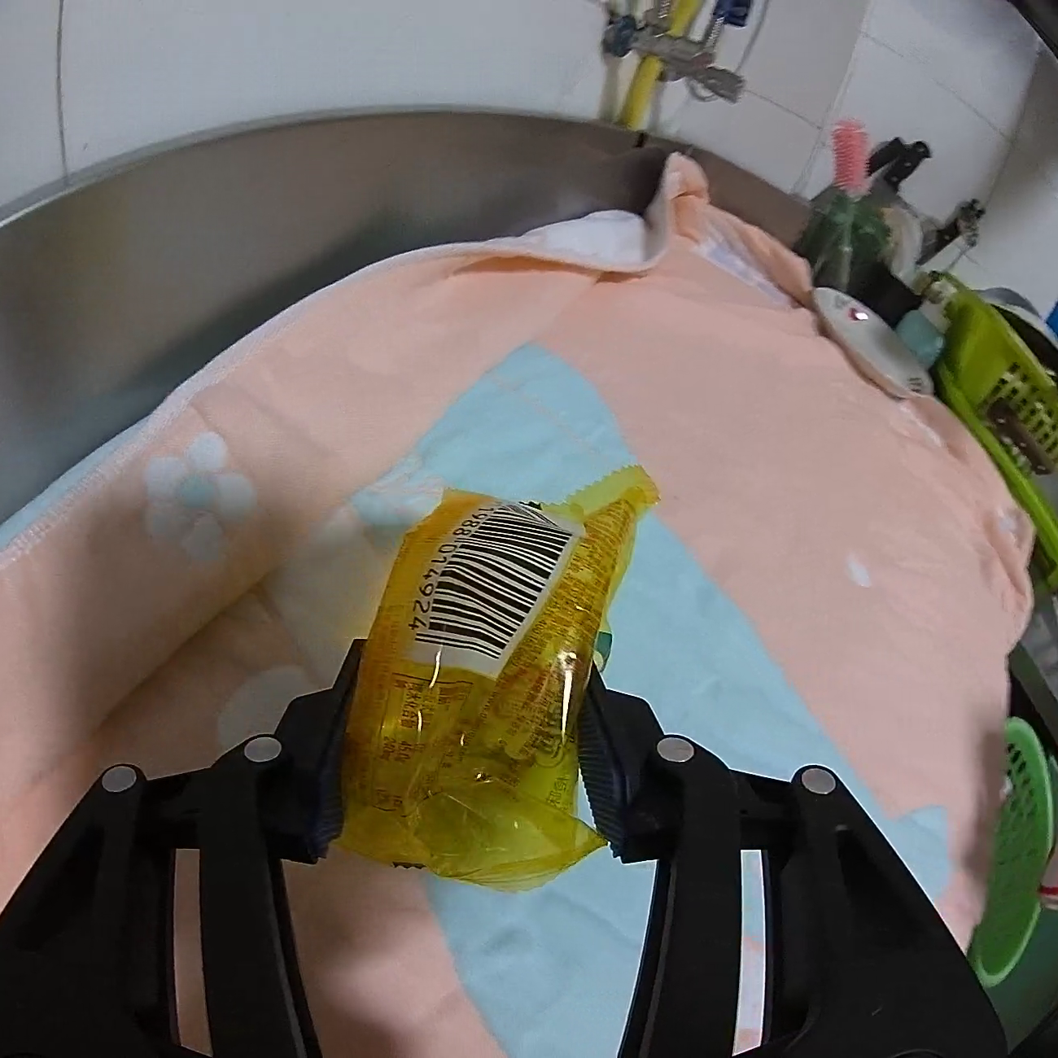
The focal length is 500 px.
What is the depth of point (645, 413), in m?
0.248
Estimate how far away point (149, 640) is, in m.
0.124
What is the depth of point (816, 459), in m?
0.266
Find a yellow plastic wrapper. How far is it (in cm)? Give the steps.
Pixel: (476, 659)
Opposite edges: (366, 645), (587, 680)
Apparent size = sqrt((587 - 366)**2 + (680 - 645)**2) = 224 px
True size ~ 4.5 cm
Distance from the camera = focal length * true size / apparent size = 500 * 4.5 / 224 = 10.0 cm
